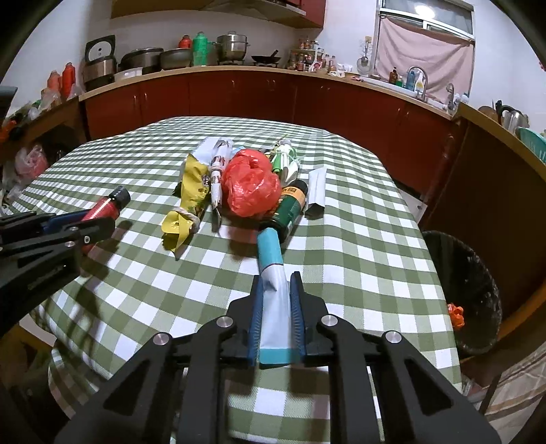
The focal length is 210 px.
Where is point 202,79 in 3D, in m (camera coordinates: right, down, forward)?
(-0.498, -1.012, 1.079)

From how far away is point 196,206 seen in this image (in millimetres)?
169

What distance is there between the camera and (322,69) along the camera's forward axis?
166.8 centimetres

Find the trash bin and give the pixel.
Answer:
[478, 293]

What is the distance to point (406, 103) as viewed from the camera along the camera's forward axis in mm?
1125

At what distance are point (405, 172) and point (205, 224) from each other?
68.32 inches

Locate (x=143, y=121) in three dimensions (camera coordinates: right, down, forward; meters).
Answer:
(-0.814, -0.665, 0.968)

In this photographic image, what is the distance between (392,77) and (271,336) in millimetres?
2413

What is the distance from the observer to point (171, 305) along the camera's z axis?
116 mm

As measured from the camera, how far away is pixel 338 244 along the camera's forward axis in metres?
0.158

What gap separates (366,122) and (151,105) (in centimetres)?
158.7

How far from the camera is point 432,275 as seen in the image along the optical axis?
0.467ft

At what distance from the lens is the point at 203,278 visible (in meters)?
0.135

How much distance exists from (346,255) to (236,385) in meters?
0.116

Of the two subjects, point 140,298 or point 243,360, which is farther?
point 140,298

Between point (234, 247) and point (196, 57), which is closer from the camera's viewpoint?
point (234, 247)

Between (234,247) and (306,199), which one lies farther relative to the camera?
(306,199)

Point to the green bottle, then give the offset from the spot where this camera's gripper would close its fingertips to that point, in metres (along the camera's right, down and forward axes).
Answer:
[290,208], offset (0.010, -0.054, 0.032)

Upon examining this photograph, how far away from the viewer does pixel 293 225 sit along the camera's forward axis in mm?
165
